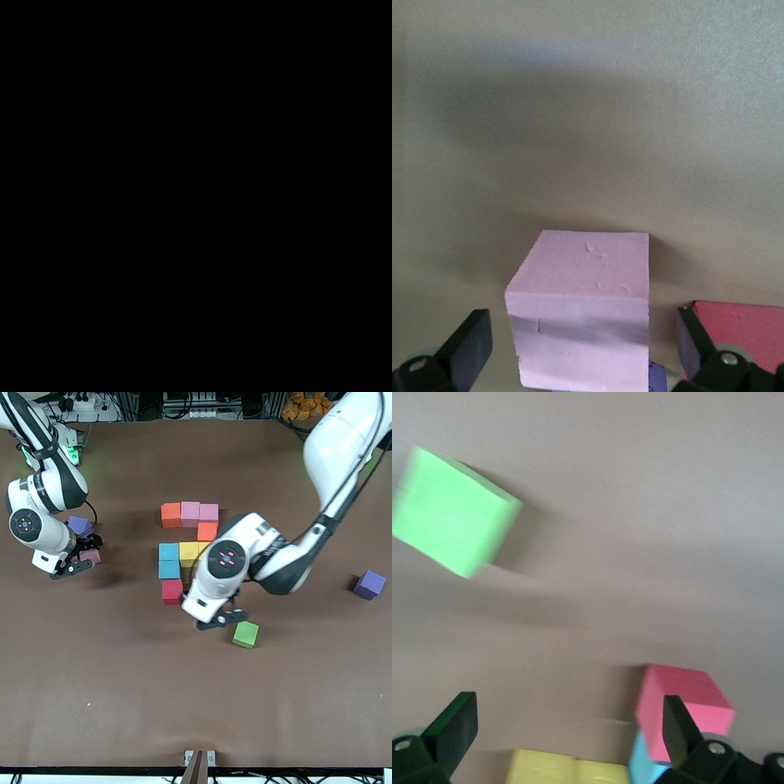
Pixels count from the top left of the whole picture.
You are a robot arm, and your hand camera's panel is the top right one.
Operator: How much farther away does the point at (453, 217) sit than the point at (732, 174), in centimetres?
Robot: 3.6 cm
Operator: Work out how far the pink cube at pixel (582, 306) is from the camera's viewpoint. (Unit: centimetres)
Robot: 13.4 cm
Operator: How far is the point at (732, 174) located from the pink cube at pixel (582, 306), in centimetres?
Robot: 10.1 cm
Operator: Guess how far the point at (707, 32) is from the lens. (Unit: centimetres)
Robot: 13.9 cm
